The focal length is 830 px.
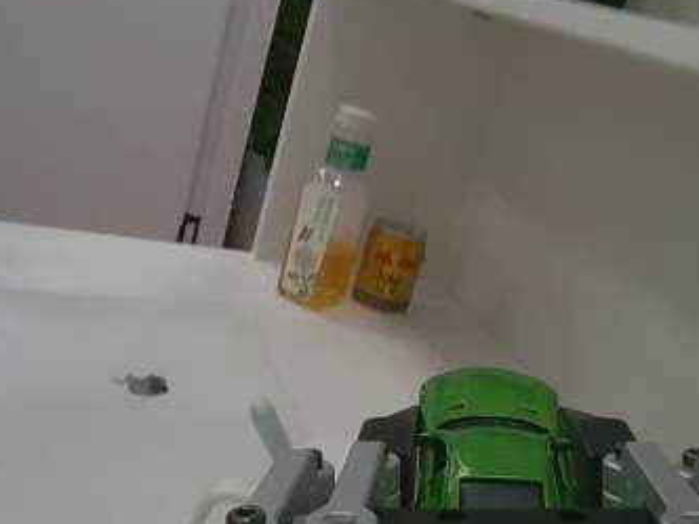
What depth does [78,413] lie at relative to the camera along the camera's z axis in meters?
0.551

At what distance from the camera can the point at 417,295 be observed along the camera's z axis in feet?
3.171

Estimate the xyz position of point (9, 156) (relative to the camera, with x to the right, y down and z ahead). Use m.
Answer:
(-0.940, -0.295, 2.416)

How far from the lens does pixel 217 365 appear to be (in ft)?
2.160

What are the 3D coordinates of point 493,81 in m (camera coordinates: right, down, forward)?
(0.169, -0.213, 0.952)

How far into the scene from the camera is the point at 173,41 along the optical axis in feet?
7.666

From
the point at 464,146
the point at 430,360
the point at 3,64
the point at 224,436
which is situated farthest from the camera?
the point at 3,64

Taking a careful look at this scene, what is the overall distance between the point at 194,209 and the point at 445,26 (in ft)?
5.612

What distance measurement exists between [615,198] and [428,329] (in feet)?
0.803

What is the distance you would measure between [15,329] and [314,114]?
394 millimetres

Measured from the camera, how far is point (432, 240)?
101.0 cm

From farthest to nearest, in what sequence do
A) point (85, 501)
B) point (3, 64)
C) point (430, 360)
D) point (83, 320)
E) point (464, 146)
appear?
point (3, 64) > point (464, 146) > point (430, 360) > point (83, 320) > point (85, 501)

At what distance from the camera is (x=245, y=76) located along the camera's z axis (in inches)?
94.80

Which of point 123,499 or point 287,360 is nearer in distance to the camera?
point 123,499

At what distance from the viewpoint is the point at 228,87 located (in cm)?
241.5

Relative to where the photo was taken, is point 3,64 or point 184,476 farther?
point 3,64

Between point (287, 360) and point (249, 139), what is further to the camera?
point (249, 139)

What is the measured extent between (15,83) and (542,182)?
74.77 inches

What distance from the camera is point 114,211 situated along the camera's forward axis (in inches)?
97.23

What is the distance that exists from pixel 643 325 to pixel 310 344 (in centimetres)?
30.0

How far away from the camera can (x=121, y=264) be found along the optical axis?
32.57 inches

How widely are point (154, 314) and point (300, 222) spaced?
0.182 meters

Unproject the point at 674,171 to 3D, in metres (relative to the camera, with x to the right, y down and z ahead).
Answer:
(0.281, -0.078, 0.685)
